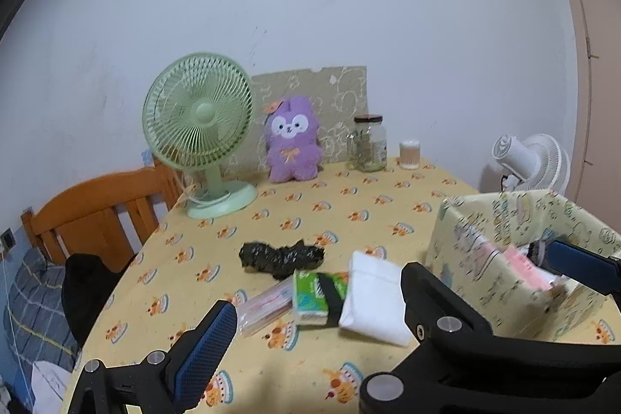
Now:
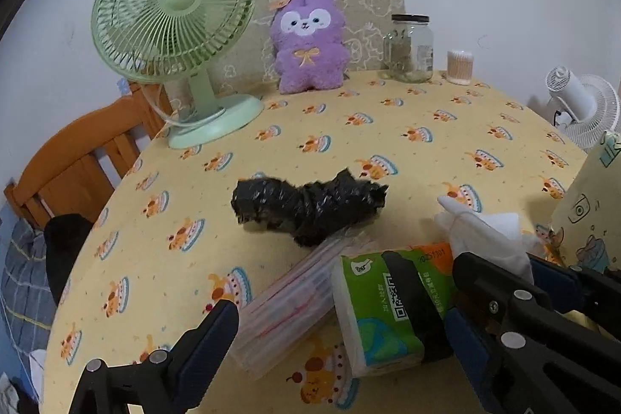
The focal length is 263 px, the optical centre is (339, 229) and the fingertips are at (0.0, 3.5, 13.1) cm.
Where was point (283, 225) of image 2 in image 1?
[267, 268]
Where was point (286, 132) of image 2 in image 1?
[273, 214]
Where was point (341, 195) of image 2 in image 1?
[297, 253]
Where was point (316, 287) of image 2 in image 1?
[281, 293]
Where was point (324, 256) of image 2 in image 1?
[287, 282]
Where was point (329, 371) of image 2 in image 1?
[284, 334]
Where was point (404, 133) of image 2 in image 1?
[349, 215]
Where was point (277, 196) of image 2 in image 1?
[263, 252]
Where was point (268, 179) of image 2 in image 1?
[259, 243]
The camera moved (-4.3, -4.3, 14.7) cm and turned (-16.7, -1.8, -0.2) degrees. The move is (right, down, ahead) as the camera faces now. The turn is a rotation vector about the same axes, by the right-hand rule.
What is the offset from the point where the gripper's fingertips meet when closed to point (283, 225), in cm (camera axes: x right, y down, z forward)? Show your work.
In image 1: (267, 268)
Lens distortion: small
With the camera's turn undone = (267, 268) rotated by (16.7, 1.8, 0.2) degrees = (276, 191)
Parallax in y = 191 − 225 = -34 px
Pixels from centre = 191 − 229 = -38 px
Depth = (focal length × move down − pixels from centre × move ahead) / parallax = (263 × (-4.3) − (-38) × 14.7) / (-34) = (-1130.9 − (-558.6)) / (-34) = -572.3 / (-34) = 16.8 cm
Right of the camera = (x − centre x) × depth / focal length = (283 − 339) × 16.8 / 263 = -3.6 cm
Down from the camera = (y − centre y) × depth / focal length = (225 − 229) × 16.8 / 263 = -0.3 cm
Offset = (right, down, depth) − fingertips = (-3.6, -0.3, 16.8) − (0.0, 3.5, 13.1) = (-3.6, -3.8, 3.7) cm
If I closed now, would that point be between the fingertips? no
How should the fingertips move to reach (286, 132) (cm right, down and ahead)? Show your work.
In image 1: (273, 214)
Lens distortion: small
With the camera's turn undone = (273, 214) rotated by (16.7, 1.8, 0.2) degrees = (278, 134)
Parallax in x = 278 − 286 = -8 px, too small to triangulate
Depth by eye ≈ 31.1 cm
Right of the camera ≈ -6.6 cm
Down from the camera ≈ -12.3 cm
Offset = (right, down, depth) − fingertips = (-6.6, -12.3, 31.1) − (0.0, 3.5, 13.1) = (-6.6, -15.8, 18.0) cm
If I closed now, would that point be between the fingertips? no
